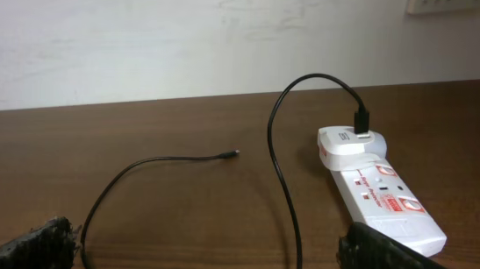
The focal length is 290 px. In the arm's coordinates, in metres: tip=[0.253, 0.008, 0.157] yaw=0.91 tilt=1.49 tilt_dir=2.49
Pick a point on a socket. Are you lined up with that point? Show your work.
Socket: at (390, 204)
Spot straight below the gripper: below the image
Error right in the image ≈ 0.167 m
Error up in the image ≈ 0.147 m
Image right, in the arm's axes = (cos(yaw), sin(yaw)) = (cos(0.91), sin(0.91)) = (0.614, 0.790)
Image up, in the arm's axes = (-sin(yaw), cos(yaw)) = (-0.790, 0.614)
Move = error right · image right + error up · image up = 0.167 · (0.614, 0.790) + 0.147 · (-0.790, 0.614) = (-0.014, 0.222) m
Target = tip + move = (0.253, 0.008) + (-0.014, 0.222) = (0.239, 0.230) m
Distance to move = √((-0.014)² + 0.222²) = 0.222 m
Lined up (within 0.02 m)? 0.222 ≥ 0.02, so no
